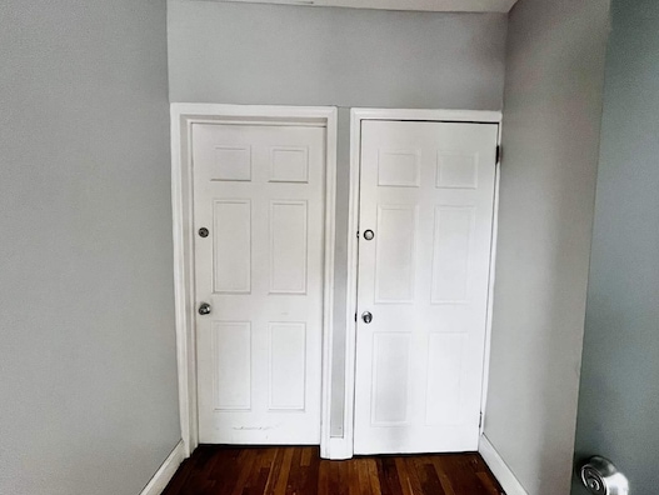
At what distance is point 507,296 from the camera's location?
204 centimetres

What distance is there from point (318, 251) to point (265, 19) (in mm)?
1299

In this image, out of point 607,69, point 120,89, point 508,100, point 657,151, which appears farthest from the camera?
point 508,100

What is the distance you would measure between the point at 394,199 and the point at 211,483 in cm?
185

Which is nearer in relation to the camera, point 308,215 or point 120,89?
point 120,89

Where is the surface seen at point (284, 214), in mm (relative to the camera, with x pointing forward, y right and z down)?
(2316, -262, -193)

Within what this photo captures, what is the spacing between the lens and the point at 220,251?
7.68 ft

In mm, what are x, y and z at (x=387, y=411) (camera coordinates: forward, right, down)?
(2291, 352, 1000)

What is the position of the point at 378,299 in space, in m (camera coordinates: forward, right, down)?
(2.25, 0.29, 0.31)

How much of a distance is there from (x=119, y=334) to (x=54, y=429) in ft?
1.46

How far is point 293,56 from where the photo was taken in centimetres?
216

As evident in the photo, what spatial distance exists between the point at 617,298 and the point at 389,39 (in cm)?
202

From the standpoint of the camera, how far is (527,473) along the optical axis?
5.77ft

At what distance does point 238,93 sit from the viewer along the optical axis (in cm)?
218

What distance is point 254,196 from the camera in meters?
2.32

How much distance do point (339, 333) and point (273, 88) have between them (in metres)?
1.43

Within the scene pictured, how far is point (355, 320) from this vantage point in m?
2.25

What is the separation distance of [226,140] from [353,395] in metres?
1.68

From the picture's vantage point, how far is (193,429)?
237cm

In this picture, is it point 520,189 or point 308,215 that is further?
point 308,215

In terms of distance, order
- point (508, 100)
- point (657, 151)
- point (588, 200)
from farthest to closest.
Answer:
point (508, 100), point (588, 200), point (657, 151)

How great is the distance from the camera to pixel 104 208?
1.59 m

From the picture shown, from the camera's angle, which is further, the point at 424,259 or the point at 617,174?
the point at 424,259
